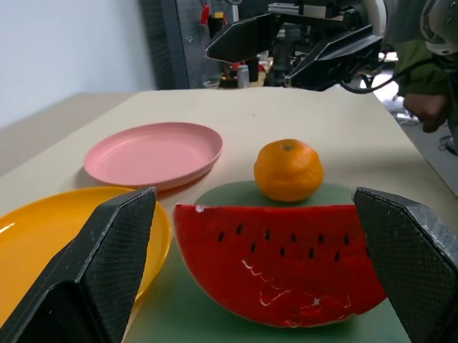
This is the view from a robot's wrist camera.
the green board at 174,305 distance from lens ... 21 centimetres
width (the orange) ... 7 centimetres
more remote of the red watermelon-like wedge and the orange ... The orange
